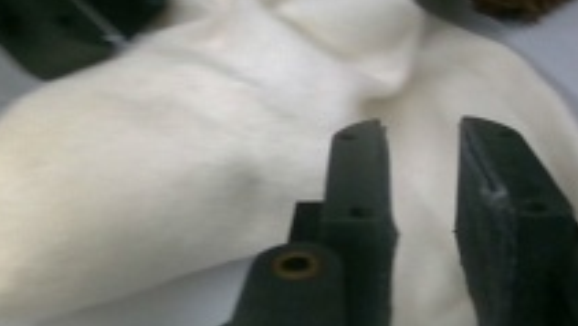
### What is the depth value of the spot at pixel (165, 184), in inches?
~5.0 inches

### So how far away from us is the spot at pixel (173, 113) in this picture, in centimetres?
~11.3 centimetres

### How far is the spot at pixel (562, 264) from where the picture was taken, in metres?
~0.069 metres

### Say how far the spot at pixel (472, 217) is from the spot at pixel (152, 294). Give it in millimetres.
~87 millimetres

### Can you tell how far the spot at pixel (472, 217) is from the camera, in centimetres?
~9.0 centimetres

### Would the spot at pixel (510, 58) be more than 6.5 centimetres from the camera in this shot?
yes

